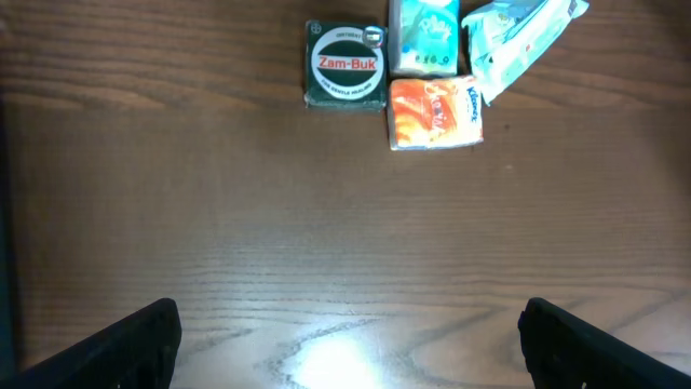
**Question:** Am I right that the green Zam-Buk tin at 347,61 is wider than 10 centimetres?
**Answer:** no

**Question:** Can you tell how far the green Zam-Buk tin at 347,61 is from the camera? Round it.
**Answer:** approximately 27 centimetres

